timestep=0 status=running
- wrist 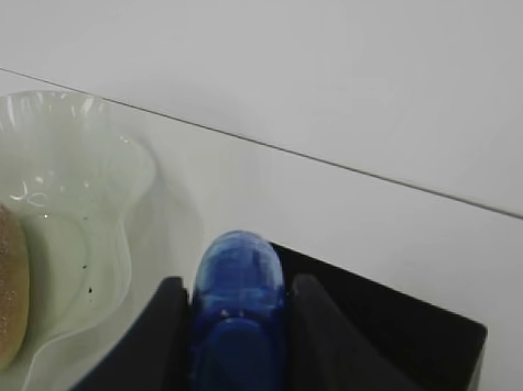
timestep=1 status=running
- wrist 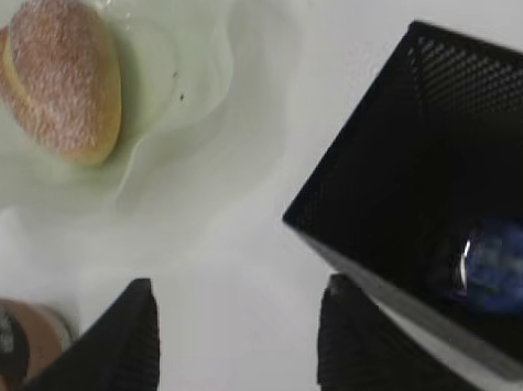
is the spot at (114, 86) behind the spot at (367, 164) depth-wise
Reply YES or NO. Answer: YES
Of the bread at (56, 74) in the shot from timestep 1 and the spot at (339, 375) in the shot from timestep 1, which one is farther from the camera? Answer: bread at (56, 74) in the shot from timestep 1
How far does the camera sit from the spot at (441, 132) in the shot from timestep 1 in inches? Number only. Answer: 7.7
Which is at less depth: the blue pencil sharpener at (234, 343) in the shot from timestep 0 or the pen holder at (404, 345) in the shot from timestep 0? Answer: blue pencil sharpener
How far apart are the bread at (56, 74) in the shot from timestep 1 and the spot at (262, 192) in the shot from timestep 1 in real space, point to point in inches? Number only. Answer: 4.8
